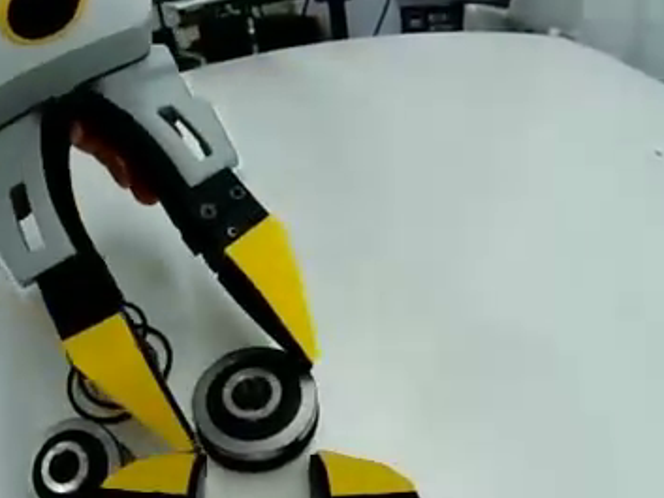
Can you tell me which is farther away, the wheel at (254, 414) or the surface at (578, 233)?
the surface at (578, 233)

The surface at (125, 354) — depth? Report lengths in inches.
about 3.9 inches

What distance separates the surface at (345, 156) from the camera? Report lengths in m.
about 0.273 metres

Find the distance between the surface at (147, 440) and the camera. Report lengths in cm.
about 12.3 centimetres

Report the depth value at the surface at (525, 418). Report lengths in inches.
about 5.1 inches

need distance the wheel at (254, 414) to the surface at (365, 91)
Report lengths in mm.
about 338 millimetres

